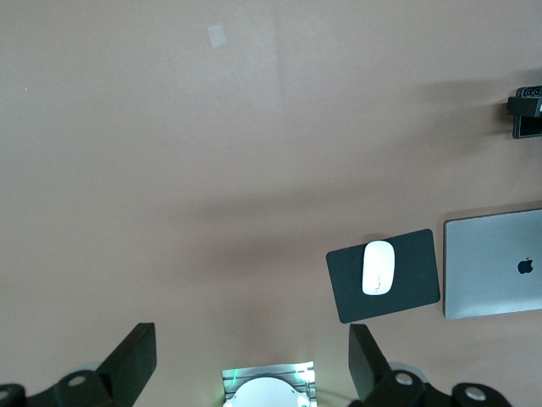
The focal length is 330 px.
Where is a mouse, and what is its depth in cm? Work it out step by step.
Location: (378, 256)
Endpoints: (362, 267), (394, 268)
Span in the image = √((394 − 362)² + (268 − 267)²) = 32 px
Real span ≈ 5.9 cm
Depth = focal length × real span ÷ span in the image = 330 × 5.9 ÷ 32 = 60.8 cm
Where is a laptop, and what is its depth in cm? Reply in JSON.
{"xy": [492, 250], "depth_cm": 61.9}
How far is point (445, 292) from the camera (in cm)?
64.1
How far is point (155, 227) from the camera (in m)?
0.61
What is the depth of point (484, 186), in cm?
59.3
